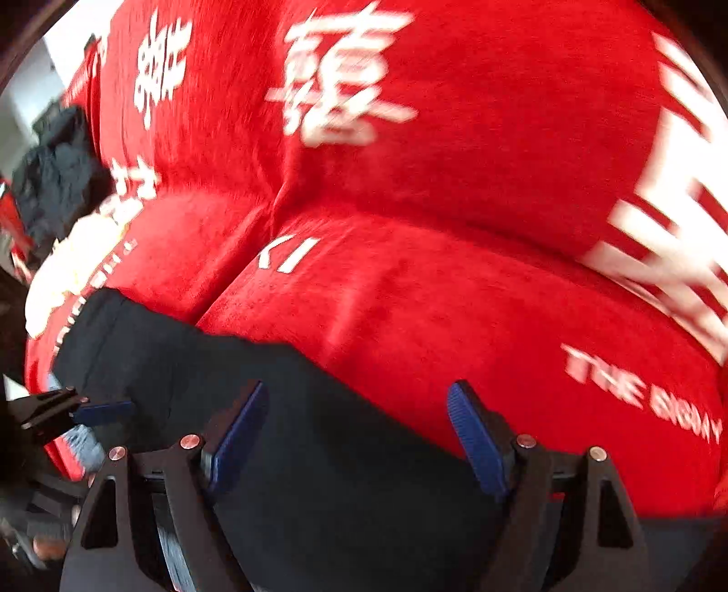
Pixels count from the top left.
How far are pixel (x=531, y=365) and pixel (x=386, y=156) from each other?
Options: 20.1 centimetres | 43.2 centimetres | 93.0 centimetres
20.1 centimetres
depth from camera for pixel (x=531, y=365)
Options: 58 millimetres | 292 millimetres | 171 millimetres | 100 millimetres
171 millimetres
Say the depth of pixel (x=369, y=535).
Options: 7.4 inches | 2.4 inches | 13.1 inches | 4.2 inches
4.2 inches
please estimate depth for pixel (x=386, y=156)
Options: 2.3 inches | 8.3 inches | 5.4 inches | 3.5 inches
8.3 inches
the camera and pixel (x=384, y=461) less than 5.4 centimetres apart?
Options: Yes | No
No
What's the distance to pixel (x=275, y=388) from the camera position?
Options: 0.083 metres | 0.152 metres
0.152 metres
